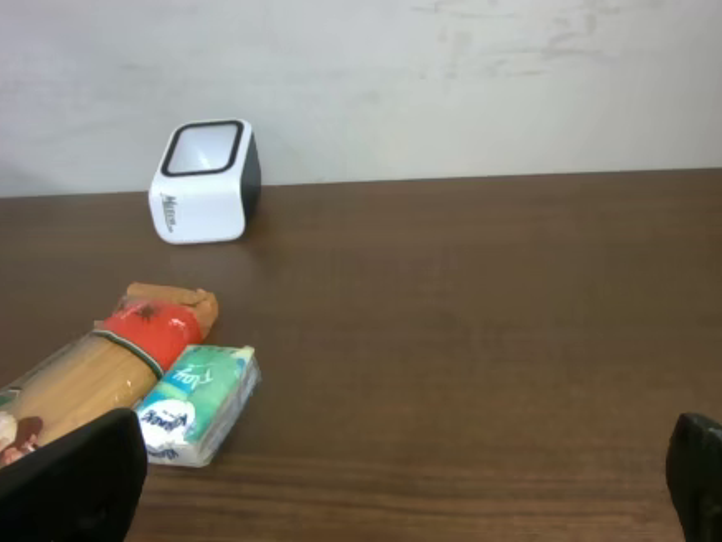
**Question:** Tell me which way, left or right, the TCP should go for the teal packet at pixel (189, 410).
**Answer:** left

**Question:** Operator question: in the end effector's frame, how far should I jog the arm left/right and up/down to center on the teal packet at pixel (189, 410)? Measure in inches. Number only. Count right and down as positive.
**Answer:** -4.8, 5.5

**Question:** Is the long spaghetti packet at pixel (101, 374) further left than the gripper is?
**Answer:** yep

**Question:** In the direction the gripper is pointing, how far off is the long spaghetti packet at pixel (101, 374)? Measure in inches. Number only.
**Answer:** 7.5

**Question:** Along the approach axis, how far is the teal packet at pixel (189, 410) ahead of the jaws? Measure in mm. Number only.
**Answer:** 161

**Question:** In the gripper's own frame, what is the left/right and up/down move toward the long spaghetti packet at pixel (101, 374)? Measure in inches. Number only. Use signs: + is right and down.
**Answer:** -7.3, 5.4

